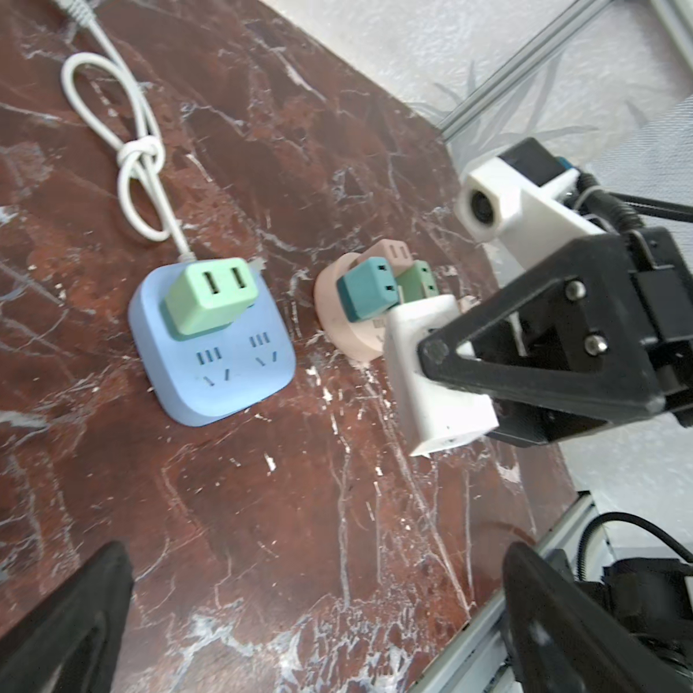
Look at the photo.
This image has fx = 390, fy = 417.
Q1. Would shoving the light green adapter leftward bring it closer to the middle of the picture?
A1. No.

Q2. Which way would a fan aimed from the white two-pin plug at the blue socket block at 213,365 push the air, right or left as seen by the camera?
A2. Left.

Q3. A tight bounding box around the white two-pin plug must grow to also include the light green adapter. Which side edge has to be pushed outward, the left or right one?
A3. Left.

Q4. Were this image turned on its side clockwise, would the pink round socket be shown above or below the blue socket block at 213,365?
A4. Below.

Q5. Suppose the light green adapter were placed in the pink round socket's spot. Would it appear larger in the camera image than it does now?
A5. No.

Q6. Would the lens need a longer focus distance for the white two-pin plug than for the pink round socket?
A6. No.

